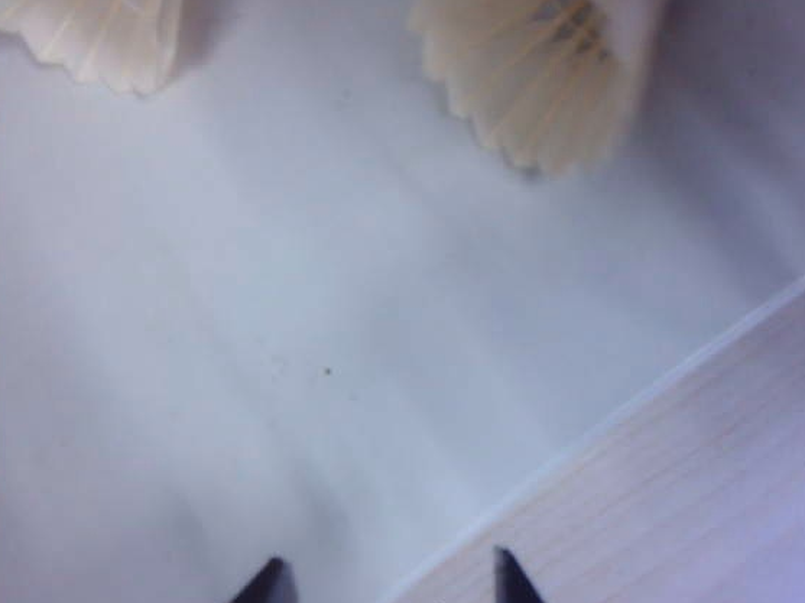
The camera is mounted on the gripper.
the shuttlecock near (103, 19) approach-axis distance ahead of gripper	14.8 cm
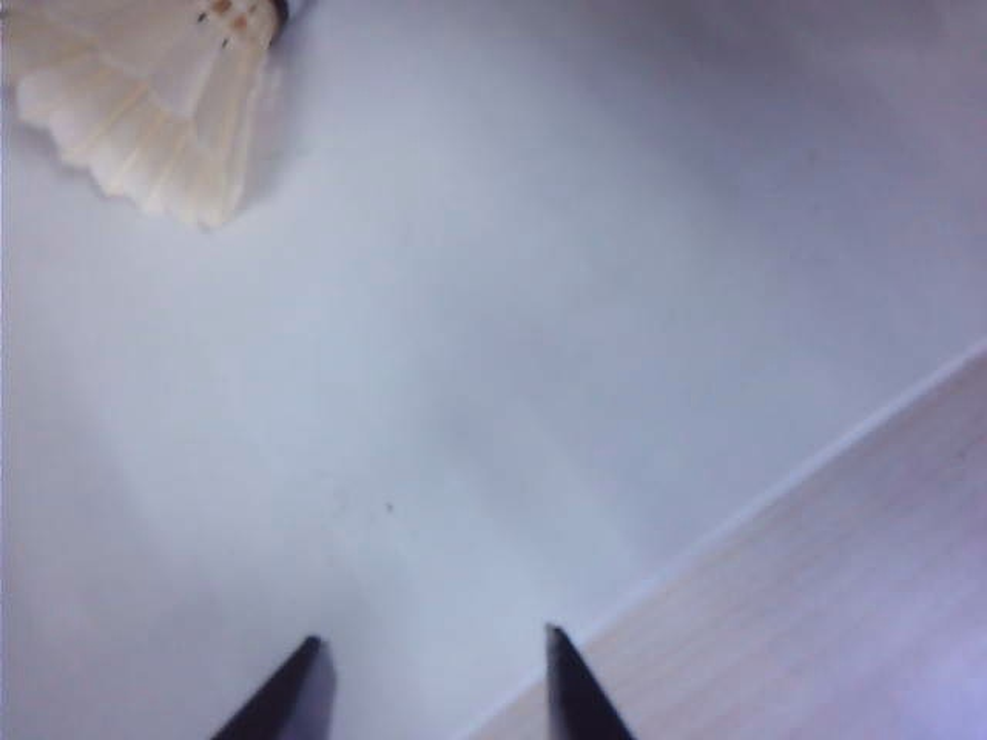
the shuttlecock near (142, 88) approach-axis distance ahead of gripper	10.9 cm
